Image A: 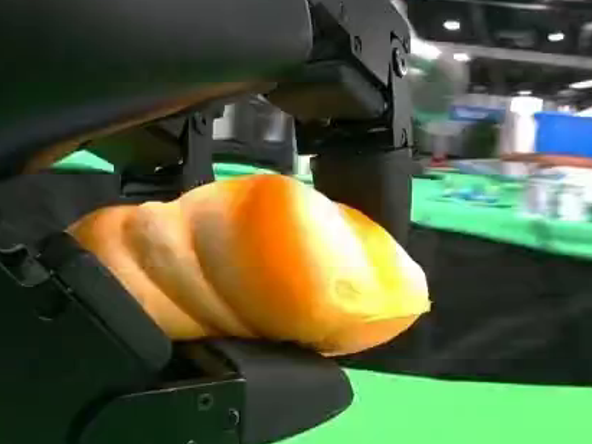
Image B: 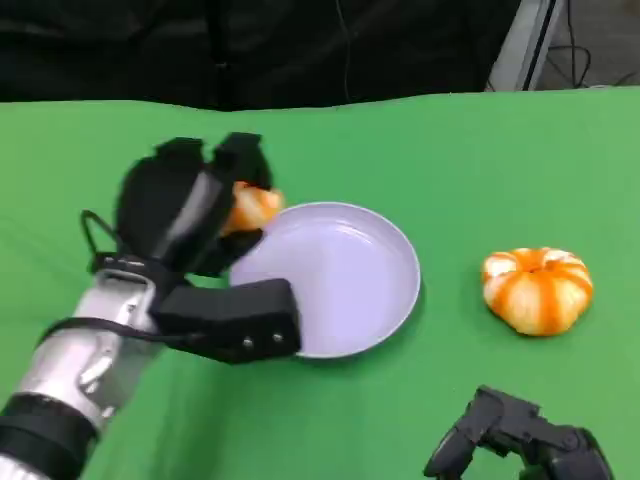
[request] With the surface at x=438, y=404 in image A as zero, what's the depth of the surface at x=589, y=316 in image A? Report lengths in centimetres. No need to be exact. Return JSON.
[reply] {"answer_cm": 42}
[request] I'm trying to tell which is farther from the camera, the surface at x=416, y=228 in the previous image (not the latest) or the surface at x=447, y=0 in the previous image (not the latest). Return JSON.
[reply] {"answer": "surface at x=447, y=0 in the previous image (not the latest)"}
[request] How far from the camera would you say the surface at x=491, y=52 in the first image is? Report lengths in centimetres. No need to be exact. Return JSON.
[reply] {"answer_cm": 497}
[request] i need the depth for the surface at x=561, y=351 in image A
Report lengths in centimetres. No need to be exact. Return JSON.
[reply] {"answer_cm": 84}
